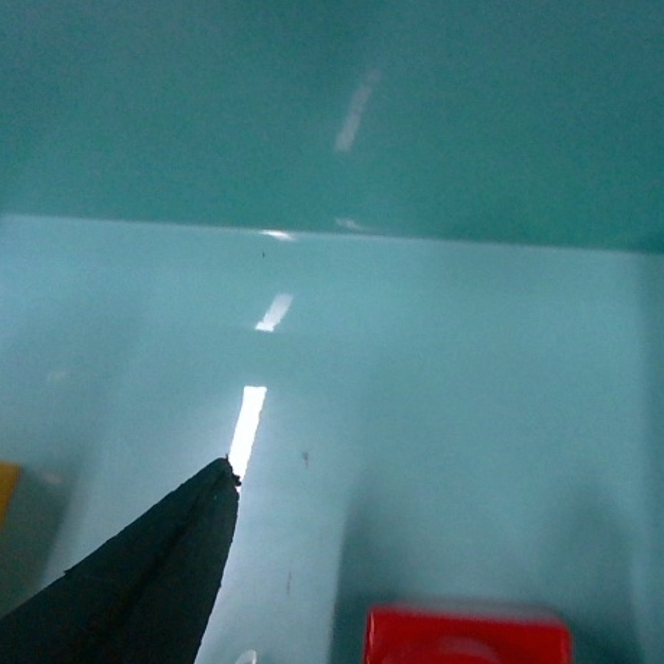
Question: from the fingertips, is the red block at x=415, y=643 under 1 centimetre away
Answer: no

